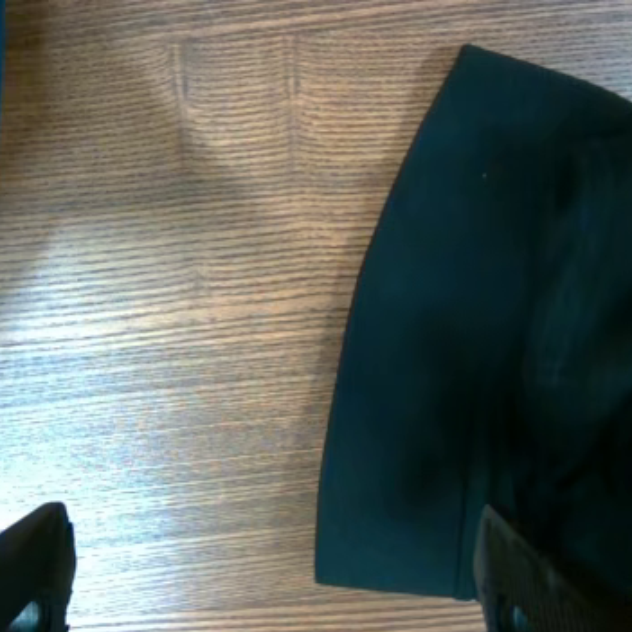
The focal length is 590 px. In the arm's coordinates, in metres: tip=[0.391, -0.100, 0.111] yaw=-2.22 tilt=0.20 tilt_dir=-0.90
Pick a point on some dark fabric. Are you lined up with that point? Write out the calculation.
Dark fabric: pixel (596, 384)
Spot straight below the gripper: (261, 332)
Gap right in the picture ~ 0.121 m
Gap up in the picture ~ -0.016 m
Picture right, in the arm's axes = (cos(yaw), sin(yaw)) = (cos(-2.22), sin(-2.22)) = (-0.605, -0.797)
Picture up, in the arm's axes = (-sin(yaw), cos(yaw)) = (0.797, -0.605)
Move = gap right * picture right + gap up * picture up = 0.121 * (-0.605, -0.797) + (-0.016) * (0.797, -0.605) = (-0.086, -0.087) m
New position = tip + move = (0.391, -0.100) + (-0.086, -0.087) = (0.305, -0.187) m
Length of the move = sqrt((-0.086)**2 + (-0.087)**2) = 0.122 m
Lined up (within 0.02 m)? 0.122 >= 0.02, so no
